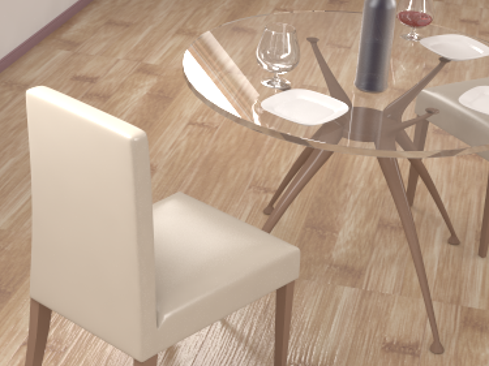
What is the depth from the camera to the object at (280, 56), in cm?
356.2
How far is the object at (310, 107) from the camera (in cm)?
340.2
